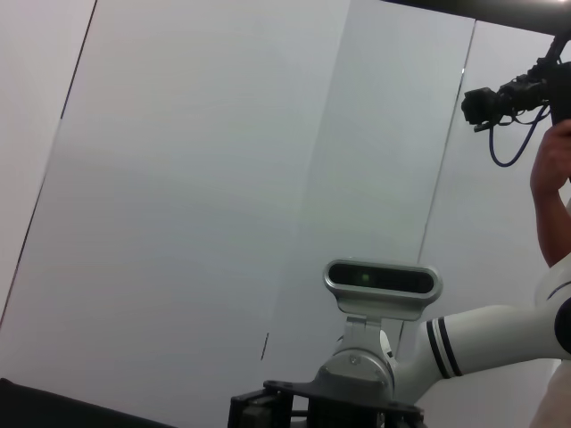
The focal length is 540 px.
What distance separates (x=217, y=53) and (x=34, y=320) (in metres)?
0.476

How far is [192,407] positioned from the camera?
787 millimetres

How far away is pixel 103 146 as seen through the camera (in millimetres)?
804

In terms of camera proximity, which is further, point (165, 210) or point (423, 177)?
point (423, 177)

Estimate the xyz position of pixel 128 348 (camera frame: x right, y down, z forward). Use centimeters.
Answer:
(-21.9, 19.1, 79.2)

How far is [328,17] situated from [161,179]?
356 millimetres

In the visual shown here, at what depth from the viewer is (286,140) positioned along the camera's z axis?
2.662 ft

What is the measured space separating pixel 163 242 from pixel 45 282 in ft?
0.585

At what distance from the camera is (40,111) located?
29.77 inches

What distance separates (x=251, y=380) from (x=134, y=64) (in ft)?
1.626

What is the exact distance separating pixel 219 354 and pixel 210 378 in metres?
0.036

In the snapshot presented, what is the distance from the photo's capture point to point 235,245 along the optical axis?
797 millimetres

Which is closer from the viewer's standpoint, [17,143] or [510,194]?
[17,143]

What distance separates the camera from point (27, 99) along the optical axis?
0.725 meters

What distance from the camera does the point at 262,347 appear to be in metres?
0.794

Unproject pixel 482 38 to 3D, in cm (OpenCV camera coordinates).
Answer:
(52.8, -46.5, 143.2)

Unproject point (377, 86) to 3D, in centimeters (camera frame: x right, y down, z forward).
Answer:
(25.9, -34.3, 144.1)

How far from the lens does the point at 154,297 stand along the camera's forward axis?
79.4cm

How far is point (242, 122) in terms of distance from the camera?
81.1 cm

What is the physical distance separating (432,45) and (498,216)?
18.91 inches

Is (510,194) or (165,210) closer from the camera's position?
(165,210)
